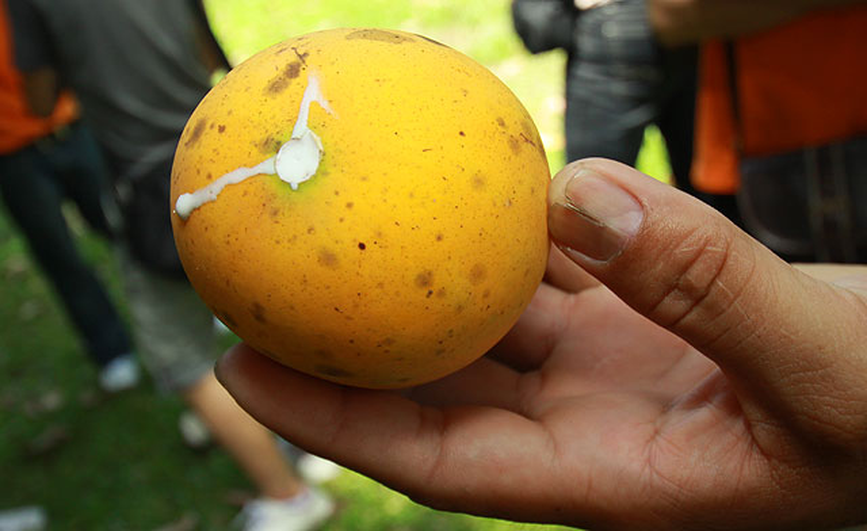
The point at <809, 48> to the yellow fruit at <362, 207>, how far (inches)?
Approx. 6.6 in

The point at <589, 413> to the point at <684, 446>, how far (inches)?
Approx. 1.0 in

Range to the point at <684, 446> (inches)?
Approx. 10.0 in

